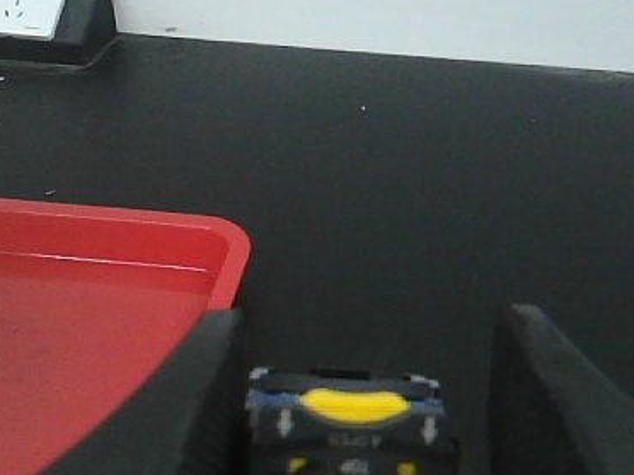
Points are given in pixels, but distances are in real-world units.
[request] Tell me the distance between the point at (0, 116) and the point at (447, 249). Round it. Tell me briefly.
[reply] approx 0.42 m
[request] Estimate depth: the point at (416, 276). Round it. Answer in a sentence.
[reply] It's about 0.58 m away.
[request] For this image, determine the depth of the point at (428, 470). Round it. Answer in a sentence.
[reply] It's 0.11 m away.
